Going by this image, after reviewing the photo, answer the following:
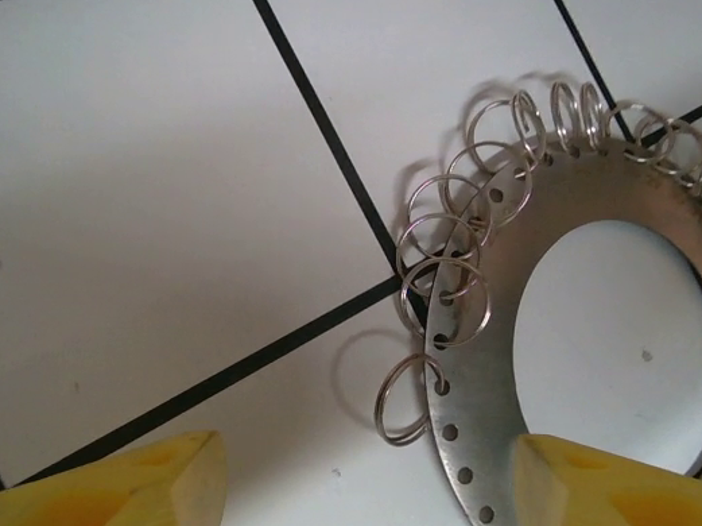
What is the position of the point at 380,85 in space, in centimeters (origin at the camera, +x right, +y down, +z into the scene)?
(0.8, -5.0, 14.9)

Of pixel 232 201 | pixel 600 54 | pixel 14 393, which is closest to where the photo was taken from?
pixel 14 393

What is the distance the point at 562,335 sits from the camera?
15.5 centimetres

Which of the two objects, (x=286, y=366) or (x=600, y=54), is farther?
(x=600, y=54)

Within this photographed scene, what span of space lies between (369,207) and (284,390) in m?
0.052

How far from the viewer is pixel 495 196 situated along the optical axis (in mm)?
154

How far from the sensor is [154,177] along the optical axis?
4.89 inches

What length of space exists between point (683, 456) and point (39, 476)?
17.6 cm

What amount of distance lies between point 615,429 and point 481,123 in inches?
3.91

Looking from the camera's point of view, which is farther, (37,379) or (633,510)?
(37,379)

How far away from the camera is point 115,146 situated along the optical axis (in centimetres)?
12.2

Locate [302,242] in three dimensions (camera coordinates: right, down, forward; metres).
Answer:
(-0.012, -0.005, 0.133)

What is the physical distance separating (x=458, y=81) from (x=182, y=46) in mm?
78

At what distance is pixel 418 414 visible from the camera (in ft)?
0.445

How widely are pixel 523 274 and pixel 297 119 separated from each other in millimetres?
76

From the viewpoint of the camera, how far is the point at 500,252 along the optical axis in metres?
0.150

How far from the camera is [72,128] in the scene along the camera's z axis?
120 millimetres

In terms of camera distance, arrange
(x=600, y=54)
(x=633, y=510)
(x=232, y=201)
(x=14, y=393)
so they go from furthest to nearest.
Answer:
(x=600, y=54), (x=232, y=201), (x=14, y=393), (x=633, y=510)

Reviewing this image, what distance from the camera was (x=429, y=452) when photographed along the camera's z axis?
0.135m

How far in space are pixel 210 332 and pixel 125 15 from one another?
0.258 ft

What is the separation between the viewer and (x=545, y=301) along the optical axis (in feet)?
0.509

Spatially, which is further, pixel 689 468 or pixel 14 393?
pixel 689 468

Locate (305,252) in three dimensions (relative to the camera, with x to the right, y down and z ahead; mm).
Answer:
(-11, -3, 133)
